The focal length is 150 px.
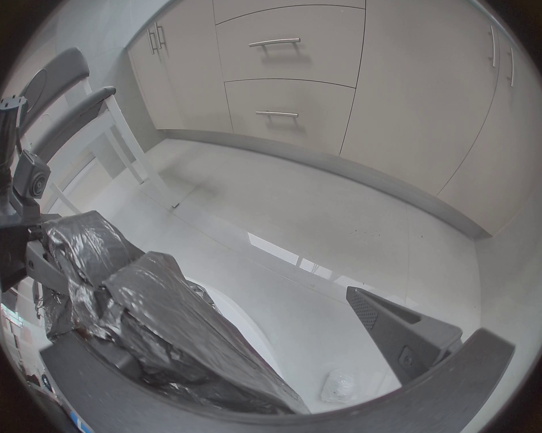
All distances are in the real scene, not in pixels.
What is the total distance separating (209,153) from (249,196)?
0.422 meters

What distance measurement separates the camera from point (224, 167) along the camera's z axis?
0.630 meters

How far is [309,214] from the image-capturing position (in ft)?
1.498

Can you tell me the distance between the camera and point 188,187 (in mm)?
566

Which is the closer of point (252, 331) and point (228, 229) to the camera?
point (252, 331)

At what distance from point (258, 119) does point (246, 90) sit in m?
0.116

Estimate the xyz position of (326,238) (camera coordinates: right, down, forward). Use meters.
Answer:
(0.157, 0.063, 0.405)

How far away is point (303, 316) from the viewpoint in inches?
11.49

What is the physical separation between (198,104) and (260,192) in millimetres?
524

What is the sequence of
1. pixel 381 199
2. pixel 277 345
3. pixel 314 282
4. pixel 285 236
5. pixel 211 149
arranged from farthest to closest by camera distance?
pixel 211 149 > pixel 381 199 > pixel 285 236 > pixel 314 282 > pixel 277 345

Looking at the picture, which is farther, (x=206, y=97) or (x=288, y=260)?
(x=206, y=97)

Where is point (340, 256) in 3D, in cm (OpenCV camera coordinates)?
(18.8, 10.7, 37.2)

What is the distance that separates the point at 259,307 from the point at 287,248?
16.4 centimetres

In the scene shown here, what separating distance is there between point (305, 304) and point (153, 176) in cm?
55.8

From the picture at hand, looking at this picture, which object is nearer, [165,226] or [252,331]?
[252,331]

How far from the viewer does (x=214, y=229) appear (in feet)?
1.446

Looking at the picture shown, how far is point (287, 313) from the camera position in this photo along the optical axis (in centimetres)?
29.8

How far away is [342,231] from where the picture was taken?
415mm

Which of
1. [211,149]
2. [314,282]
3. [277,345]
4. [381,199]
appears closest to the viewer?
[277,345]

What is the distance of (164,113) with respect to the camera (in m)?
0.676

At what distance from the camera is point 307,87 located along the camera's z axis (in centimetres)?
33.6

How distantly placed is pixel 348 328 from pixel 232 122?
78.8 cm

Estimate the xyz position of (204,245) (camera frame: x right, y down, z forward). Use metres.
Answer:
(-0.195, 0.086, 0.408)
